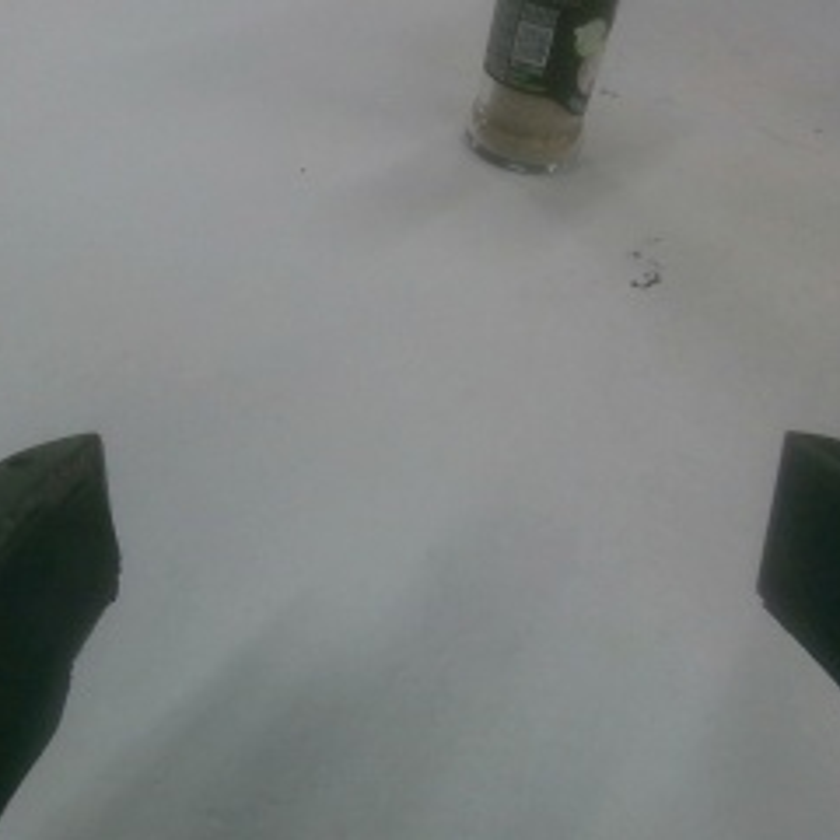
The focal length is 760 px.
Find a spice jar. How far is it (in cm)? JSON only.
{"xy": [505, 134], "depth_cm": 25.6}
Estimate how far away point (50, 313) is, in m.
0.20
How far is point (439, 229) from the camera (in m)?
0.24
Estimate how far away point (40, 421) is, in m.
0.17
